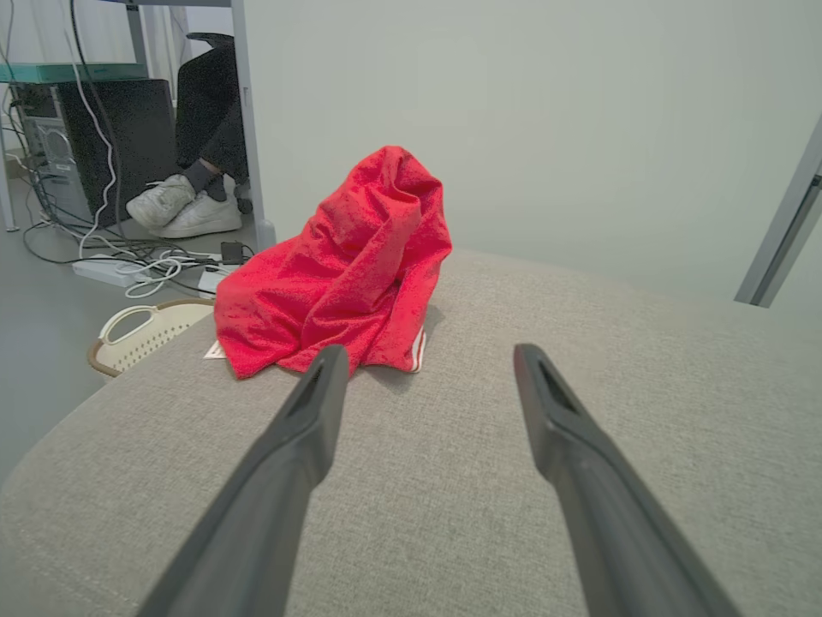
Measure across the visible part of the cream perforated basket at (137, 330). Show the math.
True span ≈ 18.6 cm
Edges: (89, 363), (184, 299)
Span in pixels = √((184 − 89)² + (363 − 299)²) = 115 px
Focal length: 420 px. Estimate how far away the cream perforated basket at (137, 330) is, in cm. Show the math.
Depth = focal length × true span / span in pixels = 420 × 18.6 / 115 = 67.9 cm
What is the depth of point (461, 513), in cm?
21.3
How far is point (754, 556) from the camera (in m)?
0.200
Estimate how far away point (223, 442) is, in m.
0.239
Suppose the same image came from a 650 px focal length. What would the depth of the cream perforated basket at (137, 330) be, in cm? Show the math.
Depth = focal length × true span / span in pixels = 650 × 18.6 / 115 = 105.1 cm
